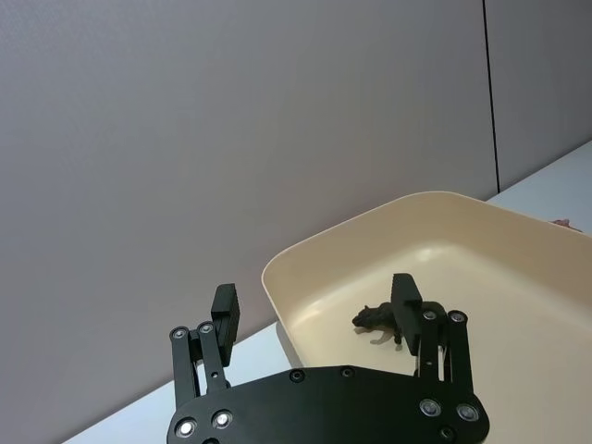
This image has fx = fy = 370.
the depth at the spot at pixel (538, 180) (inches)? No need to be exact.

22in.

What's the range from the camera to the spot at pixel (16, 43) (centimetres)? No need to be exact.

27cm.

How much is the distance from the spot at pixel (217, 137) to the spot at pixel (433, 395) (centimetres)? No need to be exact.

30cm.

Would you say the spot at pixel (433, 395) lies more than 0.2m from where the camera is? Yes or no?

No.

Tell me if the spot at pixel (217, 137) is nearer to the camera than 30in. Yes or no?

Yes.

